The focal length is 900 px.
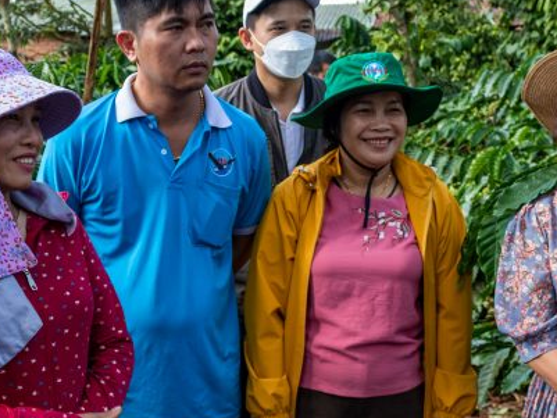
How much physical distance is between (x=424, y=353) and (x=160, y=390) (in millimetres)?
735

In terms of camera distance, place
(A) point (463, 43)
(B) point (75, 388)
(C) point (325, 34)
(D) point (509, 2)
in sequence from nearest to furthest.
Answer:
(B) point (75, 388) < (A) point (463, 43) < (D) point (509, 2) < (C) point (325, 34)

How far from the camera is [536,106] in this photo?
89.2 inches

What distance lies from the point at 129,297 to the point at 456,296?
0.89m

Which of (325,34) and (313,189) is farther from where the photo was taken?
(325,34)

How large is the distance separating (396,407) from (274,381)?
0.35m

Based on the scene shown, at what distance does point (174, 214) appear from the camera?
2.38 metres

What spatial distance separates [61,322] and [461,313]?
116cm

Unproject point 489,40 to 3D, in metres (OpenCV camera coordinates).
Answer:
(2.16, -1.72, 9.23)

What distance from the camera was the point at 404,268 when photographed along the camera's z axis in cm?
243

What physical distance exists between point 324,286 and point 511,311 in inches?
21.6

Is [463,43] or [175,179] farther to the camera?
[463,43]

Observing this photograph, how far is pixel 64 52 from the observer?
1887 centimetres

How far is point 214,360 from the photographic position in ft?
7.94

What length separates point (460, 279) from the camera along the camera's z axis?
8.26 ft

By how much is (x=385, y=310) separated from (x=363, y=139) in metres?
0.48

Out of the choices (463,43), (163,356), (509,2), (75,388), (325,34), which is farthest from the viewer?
(325,34)

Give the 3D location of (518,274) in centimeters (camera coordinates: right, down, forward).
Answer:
(56, 15, 211)

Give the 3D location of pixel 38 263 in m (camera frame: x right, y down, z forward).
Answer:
(-0.48, 0.11, 1.82)

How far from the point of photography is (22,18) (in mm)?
22576

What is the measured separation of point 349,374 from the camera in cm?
244

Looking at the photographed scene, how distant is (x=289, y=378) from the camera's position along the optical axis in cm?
250
